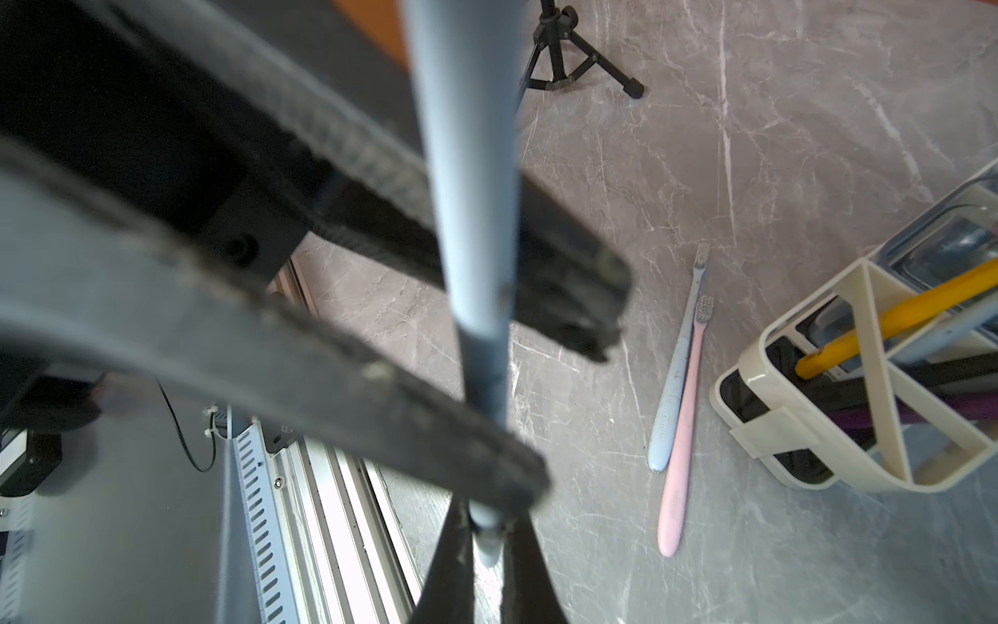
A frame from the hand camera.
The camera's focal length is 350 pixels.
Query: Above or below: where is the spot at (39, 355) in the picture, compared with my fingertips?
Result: Above.
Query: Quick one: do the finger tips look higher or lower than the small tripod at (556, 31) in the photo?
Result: Lower.
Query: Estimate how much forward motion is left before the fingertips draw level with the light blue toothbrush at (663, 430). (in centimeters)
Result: Approx. 13.8 cm.
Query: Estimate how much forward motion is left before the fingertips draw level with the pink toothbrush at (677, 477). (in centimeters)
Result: Approx. 11.3 cm.
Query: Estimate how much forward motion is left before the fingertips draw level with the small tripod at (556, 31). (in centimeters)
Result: Approx. 40.9 cm.
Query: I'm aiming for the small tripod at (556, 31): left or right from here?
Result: Right.
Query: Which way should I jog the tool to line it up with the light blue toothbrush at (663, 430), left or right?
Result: Right.
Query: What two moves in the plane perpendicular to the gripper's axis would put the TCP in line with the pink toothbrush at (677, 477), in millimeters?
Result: 136 mm right, then 130 mm down.
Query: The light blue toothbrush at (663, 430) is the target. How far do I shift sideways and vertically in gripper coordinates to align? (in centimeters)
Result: 13.2 cm right, then 11.2 cm down.
